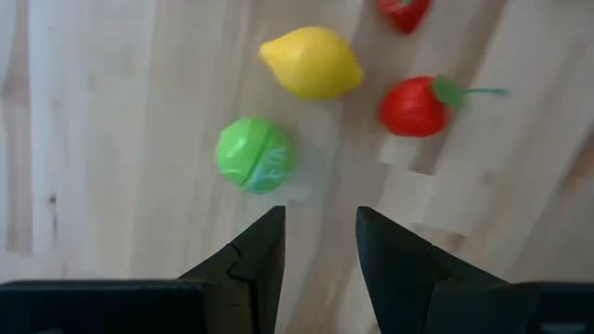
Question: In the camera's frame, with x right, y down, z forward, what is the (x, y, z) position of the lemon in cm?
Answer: (0.7, -6.0, 16.9)

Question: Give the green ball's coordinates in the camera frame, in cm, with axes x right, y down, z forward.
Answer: (-2.7, -1.0, 18.4)

